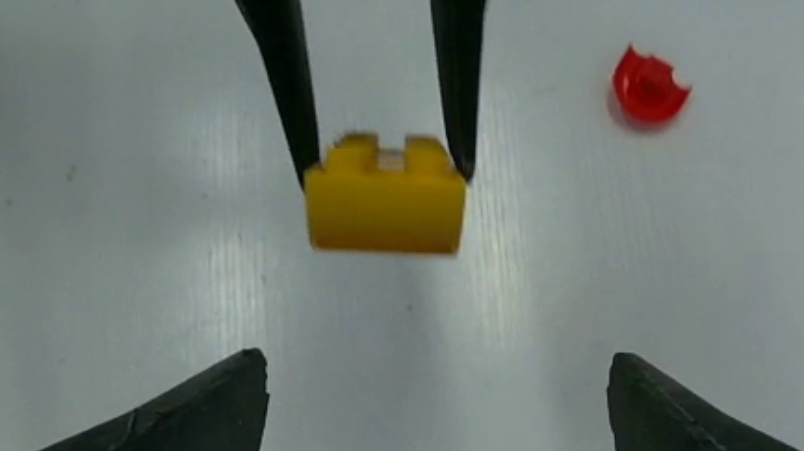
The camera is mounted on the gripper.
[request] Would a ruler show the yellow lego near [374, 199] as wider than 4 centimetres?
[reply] no
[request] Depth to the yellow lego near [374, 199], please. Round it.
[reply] roughly 15 centimetres
